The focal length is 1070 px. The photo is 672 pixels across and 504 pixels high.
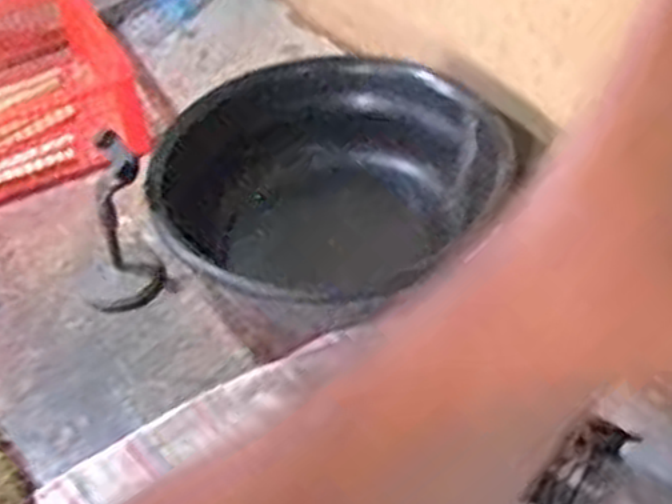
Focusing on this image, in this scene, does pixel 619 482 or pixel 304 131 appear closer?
pixel 619 482

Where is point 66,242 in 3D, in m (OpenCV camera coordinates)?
(-0.368, -0.014, 1.437)

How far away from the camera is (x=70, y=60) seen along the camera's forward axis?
1683 millimetres

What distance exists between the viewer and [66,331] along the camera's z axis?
4.378ft

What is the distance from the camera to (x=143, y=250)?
1381mm

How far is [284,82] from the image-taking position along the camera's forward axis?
1.426 m

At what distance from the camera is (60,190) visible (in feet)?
4.872

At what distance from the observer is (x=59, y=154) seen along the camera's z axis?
1.489m

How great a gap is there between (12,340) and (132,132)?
36.0cm

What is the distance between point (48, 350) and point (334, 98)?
1.647ft

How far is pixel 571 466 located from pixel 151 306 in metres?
0.549

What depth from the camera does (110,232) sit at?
1406mm

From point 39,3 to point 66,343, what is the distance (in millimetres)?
612

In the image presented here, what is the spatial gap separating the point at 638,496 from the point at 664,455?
0.059 meters

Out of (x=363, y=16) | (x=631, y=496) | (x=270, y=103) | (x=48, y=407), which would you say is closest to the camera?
(x=631, y=496)

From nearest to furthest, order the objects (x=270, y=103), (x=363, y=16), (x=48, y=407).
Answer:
1. (x=48, y=407)
2. (x=270, y=103)
3. (x=363, y=16)

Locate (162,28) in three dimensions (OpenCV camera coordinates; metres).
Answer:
(-0.288, -0.370, 1.748)

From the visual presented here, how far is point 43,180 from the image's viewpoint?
148.5 cm

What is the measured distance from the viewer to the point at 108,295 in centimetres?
136.0

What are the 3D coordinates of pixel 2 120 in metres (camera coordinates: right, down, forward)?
(-0.473, -0.186, 1.486)

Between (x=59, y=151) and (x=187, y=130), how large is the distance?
0.198 m

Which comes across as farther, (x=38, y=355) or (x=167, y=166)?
(x=167, y=166)

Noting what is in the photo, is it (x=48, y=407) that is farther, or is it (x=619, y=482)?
(x=48, y=407)
